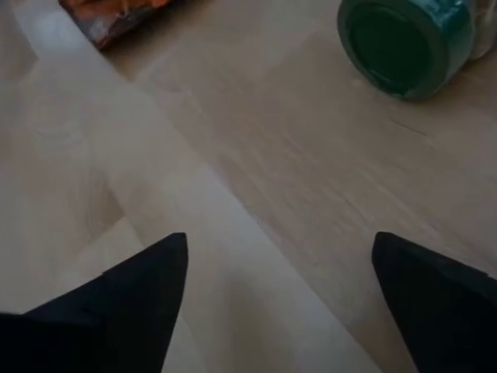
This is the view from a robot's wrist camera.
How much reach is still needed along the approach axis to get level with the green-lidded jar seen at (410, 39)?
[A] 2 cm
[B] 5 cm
[A] 2 cm
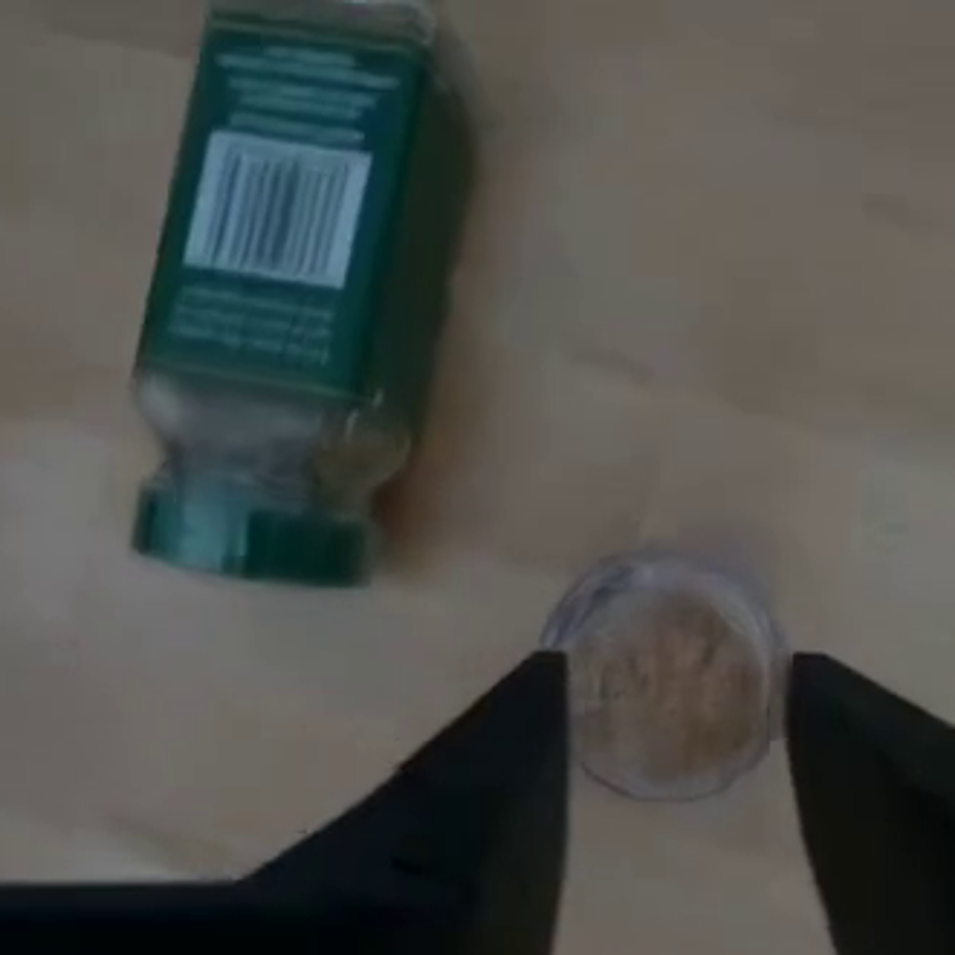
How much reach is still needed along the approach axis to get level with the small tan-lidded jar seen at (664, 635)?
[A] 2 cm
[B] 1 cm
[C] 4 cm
[A] 2 cm
